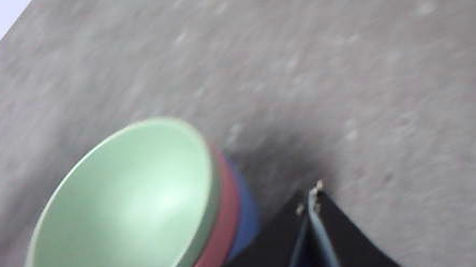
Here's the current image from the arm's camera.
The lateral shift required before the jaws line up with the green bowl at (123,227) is 148 mm to the left.
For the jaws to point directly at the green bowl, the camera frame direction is down.
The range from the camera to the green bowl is 388 mm.
